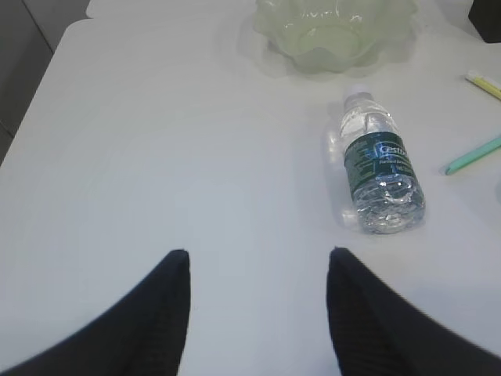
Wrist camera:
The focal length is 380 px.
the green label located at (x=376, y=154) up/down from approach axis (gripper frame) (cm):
4 down
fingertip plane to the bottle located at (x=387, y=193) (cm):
21
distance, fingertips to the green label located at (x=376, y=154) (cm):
27
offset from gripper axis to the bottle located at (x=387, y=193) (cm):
12 to the right; 6 down
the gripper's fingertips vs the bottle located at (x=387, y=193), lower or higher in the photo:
lower
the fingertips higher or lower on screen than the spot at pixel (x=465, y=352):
higher
